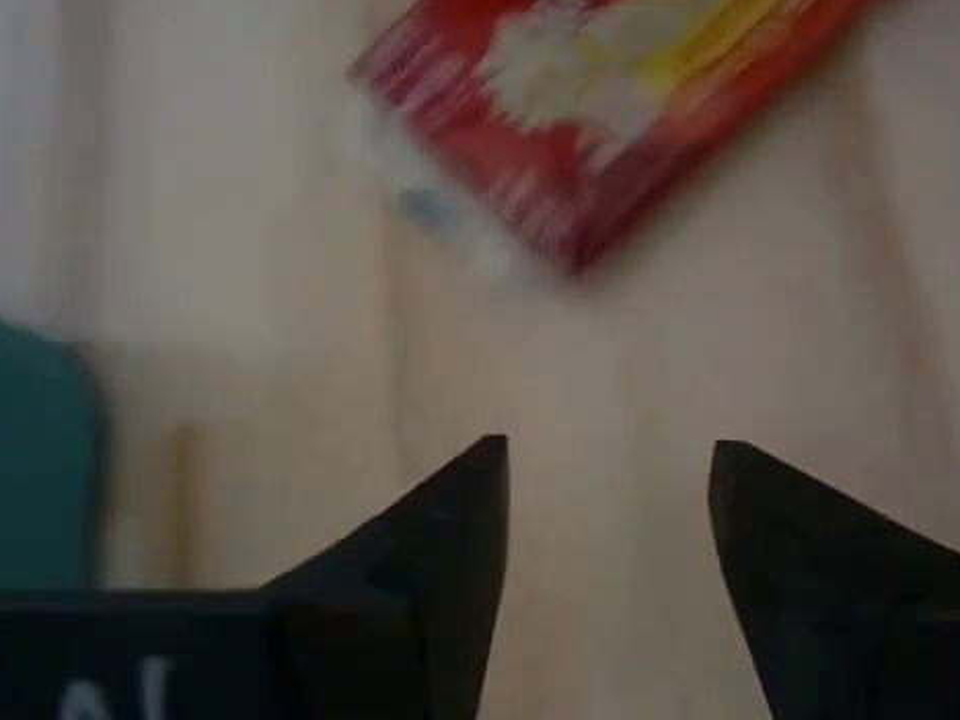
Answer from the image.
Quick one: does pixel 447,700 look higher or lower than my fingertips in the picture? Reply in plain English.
Pixel 447,700 is lower in the picture.
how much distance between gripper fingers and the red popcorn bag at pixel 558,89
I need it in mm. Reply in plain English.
Around 124 mm to the red popcorn bag at pixel 558,89.
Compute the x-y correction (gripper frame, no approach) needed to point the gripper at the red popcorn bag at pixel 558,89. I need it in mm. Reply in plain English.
Aligning the claw with the red popcorn bag at pixel 558,89 in the gripper frame takes 11 mm left and 62 mm up.
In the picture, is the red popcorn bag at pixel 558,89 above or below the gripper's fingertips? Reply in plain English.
In the picture, the red popcorn bag at pixel 558,89 is above the gripper's fingertips.
